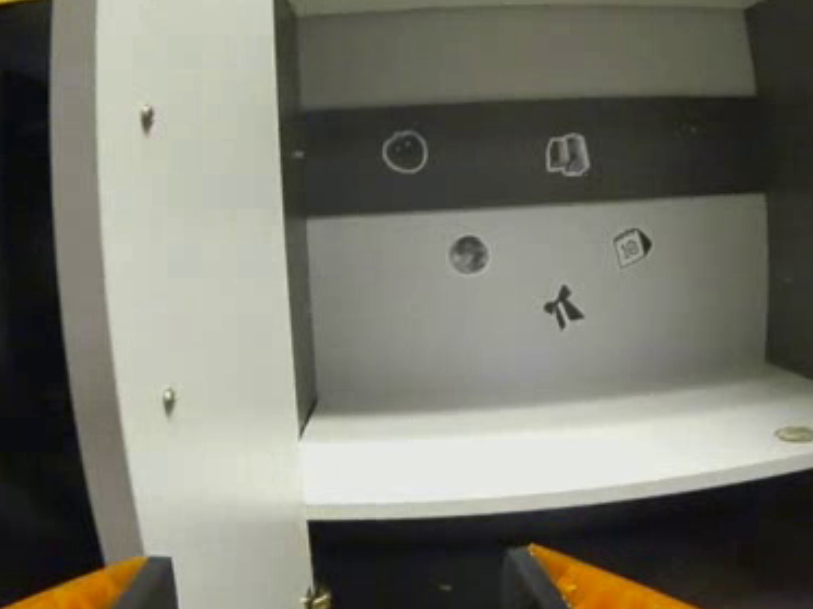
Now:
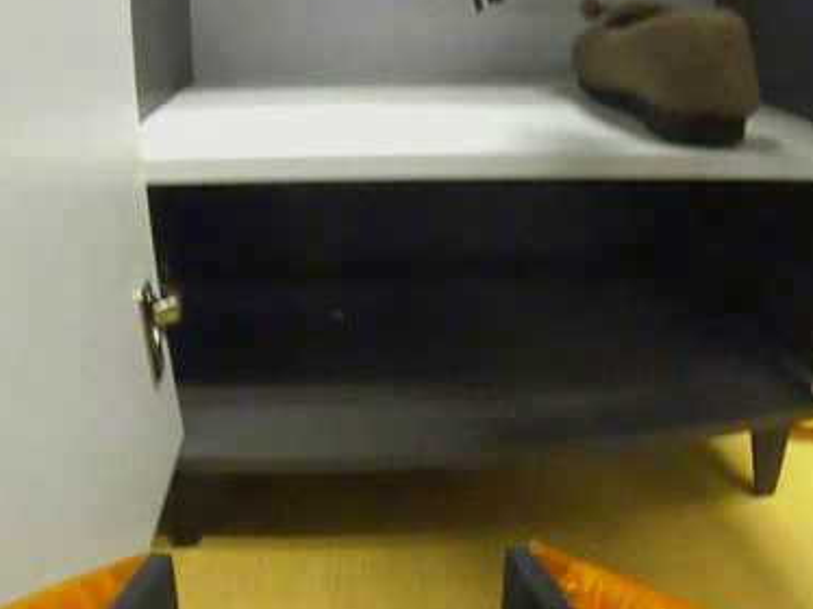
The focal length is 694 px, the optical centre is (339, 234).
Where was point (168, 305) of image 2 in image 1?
[322, 600]
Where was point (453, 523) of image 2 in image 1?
out of view
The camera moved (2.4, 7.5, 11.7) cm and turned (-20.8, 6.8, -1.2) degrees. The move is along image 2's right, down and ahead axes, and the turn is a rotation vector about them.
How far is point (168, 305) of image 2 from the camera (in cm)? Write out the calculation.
Same point in image 1: (322, 600)
Lens distortion: too large to triangulate
Depth ≈ 37.6 cm
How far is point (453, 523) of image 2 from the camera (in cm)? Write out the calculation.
Same point in image 1: out of view, so can't triangulate
Depth ≈ 49.8 cm
